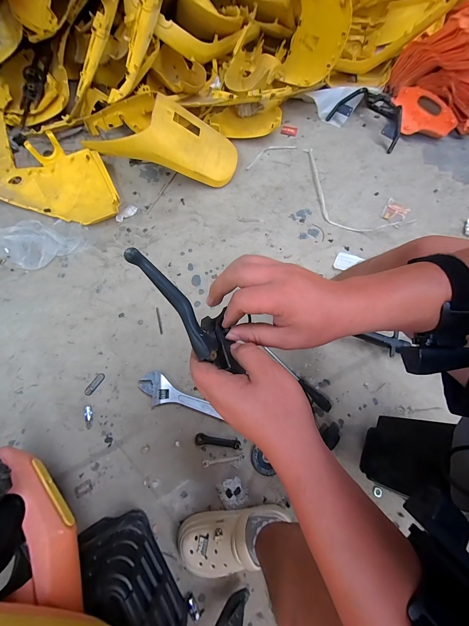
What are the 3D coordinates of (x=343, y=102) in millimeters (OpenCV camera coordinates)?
(483, -930, 1108)

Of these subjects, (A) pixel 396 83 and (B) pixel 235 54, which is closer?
(B) pixel 235 54

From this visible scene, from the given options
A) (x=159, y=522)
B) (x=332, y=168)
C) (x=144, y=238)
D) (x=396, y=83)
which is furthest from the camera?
(x=396, y=83)

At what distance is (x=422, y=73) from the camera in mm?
1138

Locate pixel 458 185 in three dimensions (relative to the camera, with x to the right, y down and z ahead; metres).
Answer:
(0.949, -0.538, 1.066)

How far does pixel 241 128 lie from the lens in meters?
1.12

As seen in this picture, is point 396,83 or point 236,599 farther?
point 396,83

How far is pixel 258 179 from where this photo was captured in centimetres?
103.4

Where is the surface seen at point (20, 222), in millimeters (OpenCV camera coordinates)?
(-787, -332, 918)

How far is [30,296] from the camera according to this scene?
33.32 inches

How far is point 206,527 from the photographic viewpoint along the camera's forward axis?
0.59 meters

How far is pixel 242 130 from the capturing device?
1.11 meters

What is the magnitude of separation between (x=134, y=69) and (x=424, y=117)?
1.28 meters

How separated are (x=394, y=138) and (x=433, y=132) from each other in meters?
0.21

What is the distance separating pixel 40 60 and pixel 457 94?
75.40 inches

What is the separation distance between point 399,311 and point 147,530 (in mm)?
715

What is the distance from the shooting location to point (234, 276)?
0.24 m

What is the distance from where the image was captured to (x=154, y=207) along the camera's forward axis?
0.98 meters

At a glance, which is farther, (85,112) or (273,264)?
(85,112)

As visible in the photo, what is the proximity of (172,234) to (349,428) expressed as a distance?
86.6 cm

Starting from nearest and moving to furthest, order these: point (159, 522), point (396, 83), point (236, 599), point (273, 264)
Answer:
point (273, 264), point (236, 599), point (159, 522), point (396, 83)

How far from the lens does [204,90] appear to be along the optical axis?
1.15 m

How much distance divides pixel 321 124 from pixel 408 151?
40.0cm
